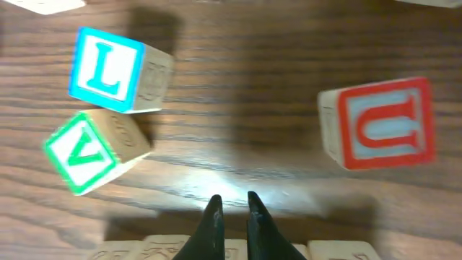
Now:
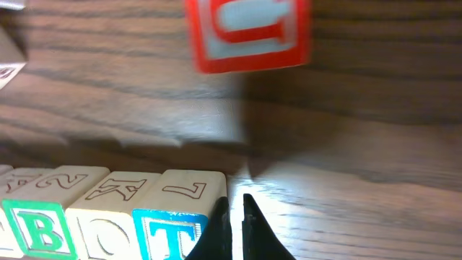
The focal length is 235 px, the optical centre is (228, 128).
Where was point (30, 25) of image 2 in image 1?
[160, 121]
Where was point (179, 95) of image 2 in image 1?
[288, 176]
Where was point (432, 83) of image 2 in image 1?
out of view
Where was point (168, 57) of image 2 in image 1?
[280, 145]
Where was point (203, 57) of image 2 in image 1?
[351, 157]
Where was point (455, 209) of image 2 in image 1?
out of view
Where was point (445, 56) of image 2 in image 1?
out of view
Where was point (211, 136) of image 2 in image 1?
[315, 210]
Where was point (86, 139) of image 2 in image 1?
[194, 215]
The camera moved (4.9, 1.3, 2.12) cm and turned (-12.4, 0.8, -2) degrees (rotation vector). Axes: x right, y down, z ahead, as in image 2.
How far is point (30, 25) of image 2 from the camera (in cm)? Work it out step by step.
Match in image 1: (160, 121)
Lens distortion: small
Corrected for the turn = (160, 121) rotated by (12.4, -0.8, 2) degrees = (155, 66)
Parallax in x = 155 - 30 = 125 px
Pixels from centre = 155 - 228 = -73 px
Depth = (focal length * move right - pixels from centre * move ahead) / parallax = (235 * 4.9 - (-73) * 2.12) / 125 = (1151.5 - (-154.76)) / 125 = 1306.26 / 125 = 10.5 cm
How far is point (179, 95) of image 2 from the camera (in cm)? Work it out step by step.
Match in image 1: (288, 176)
Lens distortion: small
Corrected for the turn = (288, 176) rotated by (12.4, -0.8, 2) degrees = (282, 126)
Parallax in x = 282 - 179 = 103 px
Pixels from centre = 282 - 228 = 54 px
Depth = (focal length * move right - pixels from centre * move ahead) / parallax = (235 * 4.9 - 54 * 2.12) / 103 = (1151.5 - 114.48) / 103 = 1037.02 / 103 = 10.1 cm
